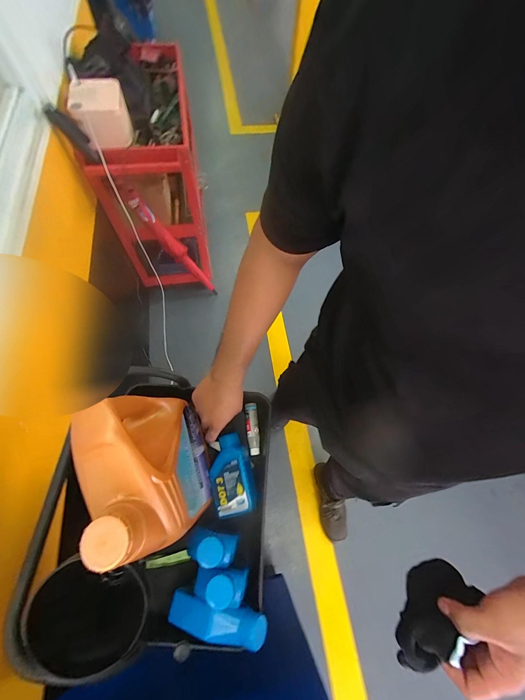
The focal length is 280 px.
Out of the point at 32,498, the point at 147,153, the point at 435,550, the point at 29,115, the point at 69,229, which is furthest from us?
the point at 435,550

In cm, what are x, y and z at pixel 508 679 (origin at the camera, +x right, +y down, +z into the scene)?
(22.9, 30.6, 26.1)

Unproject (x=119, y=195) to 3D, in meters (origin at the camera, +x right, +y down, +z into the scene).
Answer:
(-0.473, -0.511, 0.926)

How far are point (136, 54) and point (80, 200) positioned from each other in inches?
24.05

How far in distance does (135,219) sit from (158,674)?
48.79 inches

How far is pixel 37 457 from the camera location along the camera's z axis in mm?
476

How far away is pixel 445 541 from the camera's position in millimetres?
1515

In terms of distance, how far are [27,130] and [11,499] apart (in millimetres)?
814

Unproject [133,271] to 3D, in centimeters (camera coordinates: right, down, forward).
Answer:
(-57.8, -35.1, 126.1)

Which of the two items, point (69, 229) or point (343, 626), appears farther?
point (343, 626)

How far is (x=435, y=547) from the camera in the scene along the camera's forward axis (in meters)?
1.409

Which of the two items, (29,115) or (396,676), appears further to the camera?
(396,676)

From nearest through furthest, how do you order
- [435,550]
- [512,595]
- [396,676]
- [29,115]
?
1. [512,595]
2. [29,115]
3. [396,676]
4. [435,550]

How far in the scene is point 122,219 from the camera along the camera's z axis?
1.037m

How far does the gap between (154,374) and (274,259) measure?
0.292 metres

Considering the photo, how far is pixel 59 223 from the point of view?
93.6 cm

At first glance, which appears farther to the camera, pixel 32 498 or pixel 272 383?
pixel 272 383

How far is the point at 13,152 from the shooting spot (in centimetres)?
67.8

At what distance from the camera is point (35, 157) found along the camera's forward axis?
736 millimetres

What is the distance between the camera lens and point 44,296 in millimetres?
420

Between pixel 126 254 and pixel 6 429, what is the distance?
2.999ft

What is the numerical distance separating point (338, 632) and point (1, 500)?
1.411m

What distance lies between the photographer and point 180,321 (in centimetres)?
147.3
